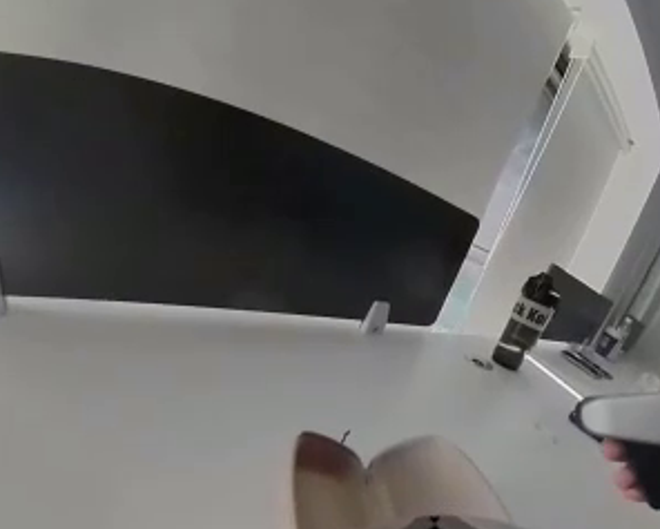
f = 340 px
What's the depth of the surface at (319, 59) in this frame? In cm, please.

The depth is 57.9 centimetres.

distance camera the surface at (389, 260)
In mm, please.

540 millimetres or so.

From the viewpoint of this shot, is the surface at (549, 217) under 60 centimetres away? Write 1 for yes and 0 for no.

0

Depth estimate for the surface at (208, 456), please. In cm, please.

Maybe 23.9 centimetres.

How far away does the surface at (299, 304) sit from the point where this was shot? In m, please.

I'd say 0.499 metres.

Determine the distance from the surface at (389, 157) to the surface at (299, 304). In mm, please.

Around 383 millimetres, point to point.

